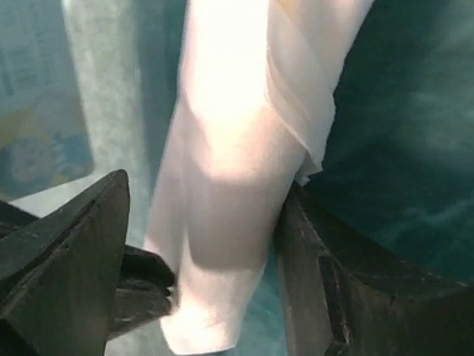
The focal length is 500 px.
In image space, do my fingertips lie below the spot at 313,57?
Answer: Yes.
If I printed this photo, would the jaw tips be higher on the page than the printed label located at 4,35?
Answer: No.
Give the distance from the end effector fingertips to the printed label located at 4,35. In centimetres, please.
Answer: Something like 9 cm.
